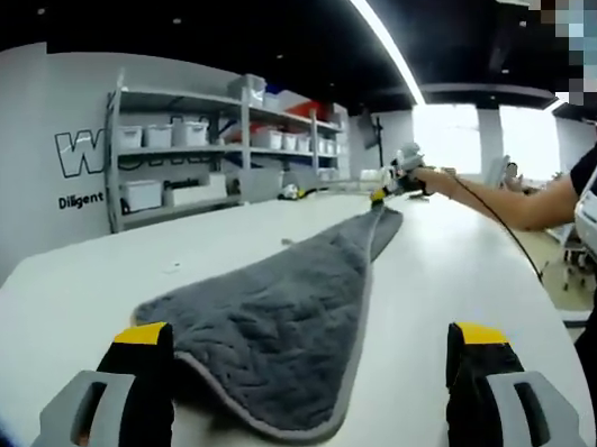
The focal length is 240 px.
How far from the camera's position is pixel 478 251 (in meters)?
0.37

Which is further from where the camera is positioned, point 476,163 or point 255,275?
point 476,163

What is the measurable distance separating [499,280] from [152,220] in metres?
2.79

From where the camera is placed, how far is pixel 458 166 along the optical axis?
4822 mm

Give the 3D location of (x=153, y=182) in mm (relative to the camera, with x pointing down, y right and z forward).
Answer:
(-392, -1407, 1984)

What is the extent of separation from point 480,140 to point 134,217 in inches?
266.87

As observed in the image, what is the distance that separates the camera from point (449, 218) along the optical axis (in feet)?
2.19

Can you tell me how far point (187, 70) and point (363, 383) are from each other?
347.9cm

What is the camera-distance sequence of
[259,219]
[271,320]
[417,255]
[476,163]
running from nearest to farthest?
[271,320], [417,255], [259,219], [476,163]

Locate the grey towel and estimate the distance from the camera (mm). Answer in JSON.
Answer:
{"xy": [281, 325], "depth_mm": 208}

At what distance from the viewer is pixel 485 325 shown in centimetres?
16.9

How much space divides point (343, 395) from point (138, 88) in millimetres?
2385

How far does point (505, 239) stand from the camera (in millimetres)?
401

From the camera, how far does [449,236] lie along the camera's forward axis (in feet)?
1.57

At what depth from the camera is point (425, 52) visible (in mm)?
2896

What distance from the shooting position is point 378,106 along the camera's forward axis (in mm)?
5556

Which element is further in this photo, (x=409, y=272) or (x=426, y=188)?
(x=426, y=188)

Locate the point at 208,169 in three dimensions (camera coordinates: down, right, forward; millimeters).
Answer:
(-707, -1178, 2914)
